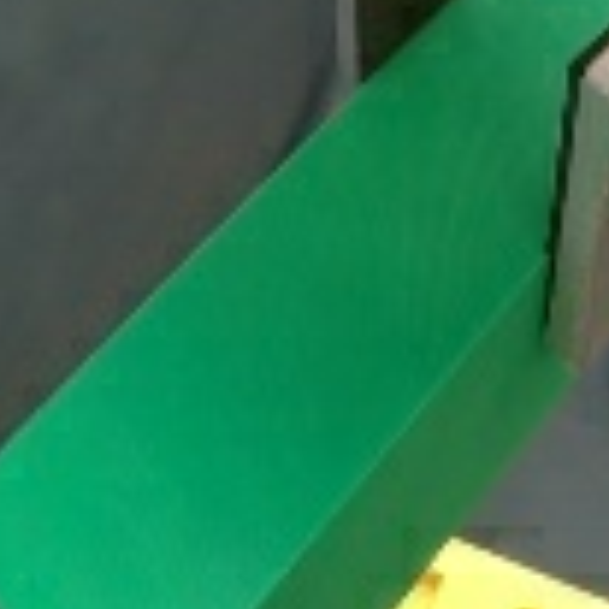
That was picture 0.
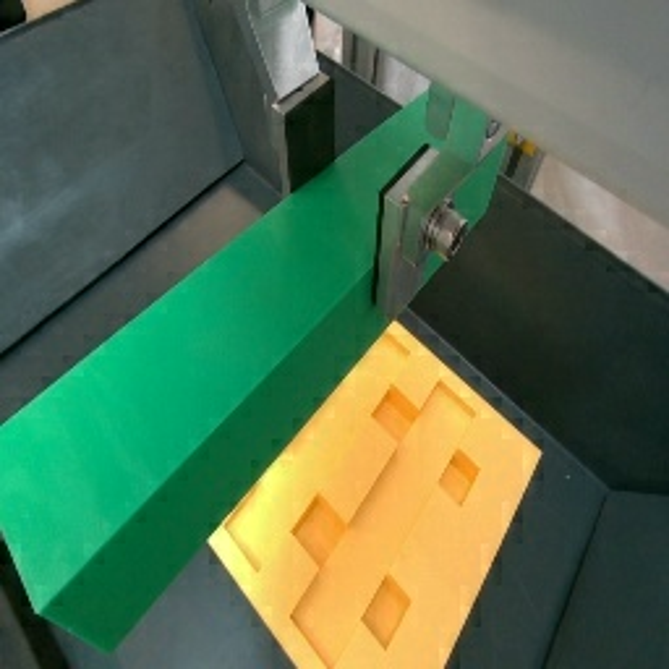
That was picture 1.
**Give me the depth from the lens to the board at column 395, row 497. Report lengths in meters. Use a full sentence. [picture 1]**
The scene depth at the board at column 395, row 497 is 0.343 m.

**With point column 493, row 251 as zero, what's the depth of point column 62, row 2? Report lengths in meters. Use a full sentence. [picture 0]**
The range offset of point column 62, row 2 beyond point column 493, row 251 is 0.363 m.

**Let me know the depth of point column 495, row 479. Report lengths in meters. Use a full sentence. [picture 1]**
The scene depth at point column 495, row 479 is 0.342 m.

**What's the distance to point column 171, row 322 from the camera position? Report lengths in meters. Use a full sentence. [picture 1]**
Relative to the camera, point column 171, row 322 sits at a depth of 0.112 m.

